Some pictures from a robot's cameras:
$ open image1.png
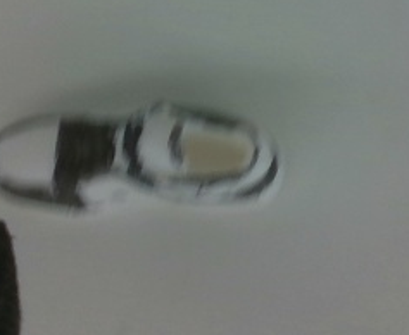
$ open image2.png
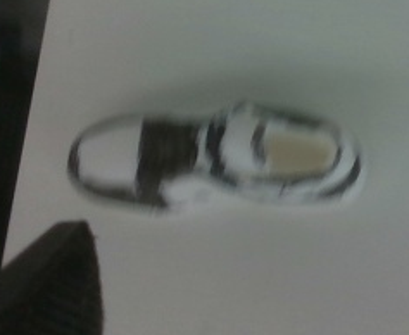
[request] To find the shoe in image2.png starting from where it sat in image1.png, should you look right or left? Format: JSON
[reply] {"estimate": "right"}
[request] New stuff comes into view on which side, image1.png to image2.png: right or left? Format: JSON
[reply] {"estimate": "left"}
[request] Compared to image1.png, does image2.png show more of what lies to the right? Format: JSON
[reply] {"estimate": "no"}
